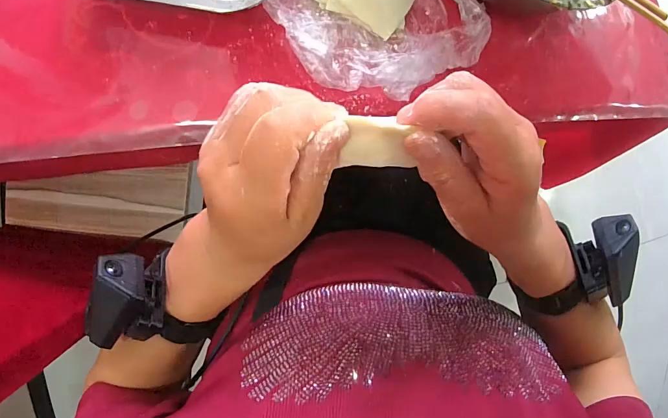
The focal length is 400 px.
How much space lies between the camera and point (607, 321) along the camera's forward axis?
25.3cm

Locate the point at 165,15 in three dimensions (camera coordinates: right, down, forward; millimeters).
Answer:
(-142, -164, 290)

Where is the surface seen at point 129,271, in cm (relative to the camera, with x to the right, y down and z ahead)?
(-11.3, 3.8, 20.2)

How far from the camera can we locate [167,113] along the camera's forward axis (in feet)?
0.95

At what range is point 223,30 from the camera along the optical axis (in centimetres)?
29.3

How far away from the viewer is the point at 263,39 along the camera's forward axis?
0.30 meters

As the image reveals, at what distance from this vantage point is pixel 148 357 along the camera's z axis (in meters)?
0.24

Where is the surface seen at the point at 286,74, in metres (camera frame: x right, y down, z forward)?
(-0.036, -0.104, 0.296)

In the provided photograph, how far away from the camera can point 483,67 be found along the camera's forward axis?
1.018ft

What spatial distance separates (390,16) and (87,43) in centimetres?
26.8

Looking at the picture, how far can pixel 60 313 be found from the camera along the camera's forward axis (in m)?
0.25

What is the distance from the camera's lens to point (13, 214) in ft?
1.80

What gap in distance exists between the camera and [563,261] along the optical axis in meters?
0.23
